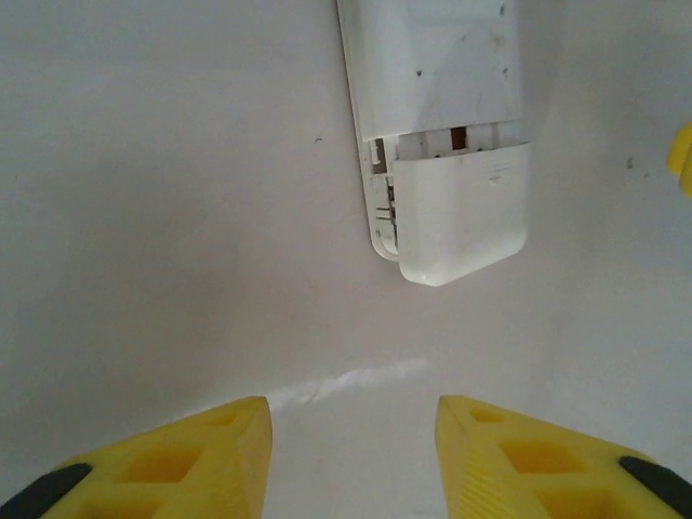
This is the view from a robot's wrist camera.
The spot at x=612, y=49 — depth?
Approx. 0.163 m
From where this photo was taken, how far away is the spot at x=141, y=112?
Approx. 0.097 m
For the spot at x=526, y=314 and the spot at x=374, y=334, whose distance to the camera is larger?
The spot at x=526, y=314
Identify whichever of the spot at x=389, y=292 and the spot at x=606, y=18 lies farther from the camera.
The spot at x=606, y=18
